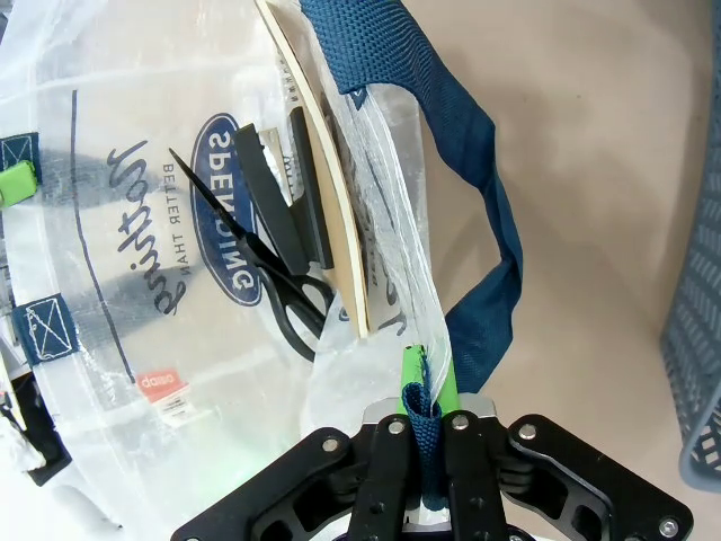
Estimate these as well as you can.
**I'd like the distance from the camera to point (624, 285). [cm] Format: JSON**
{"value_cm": 24.4}

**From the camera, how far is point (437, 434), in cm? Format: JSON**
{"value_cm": 10.3}

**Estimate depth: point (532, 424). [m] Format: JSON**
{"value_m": 0.096}

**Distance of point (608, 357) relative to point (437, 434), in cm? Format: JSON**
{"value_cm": 22.5}

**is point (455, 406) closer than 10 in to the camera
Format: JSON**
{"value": true}

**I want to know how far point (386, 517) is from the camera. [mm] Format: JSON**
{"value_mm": 73}

